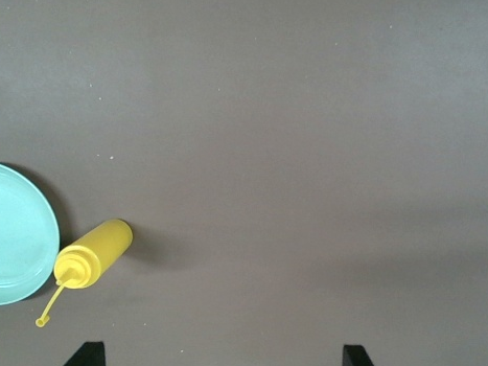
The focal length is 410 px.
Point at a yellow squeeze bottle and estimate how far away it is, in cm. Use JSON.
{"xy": [80, 262], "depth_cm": 41.0}
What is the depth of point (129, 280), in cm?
56.8
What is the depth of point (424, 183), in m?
0.545
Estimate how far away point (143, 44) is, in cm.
50.9
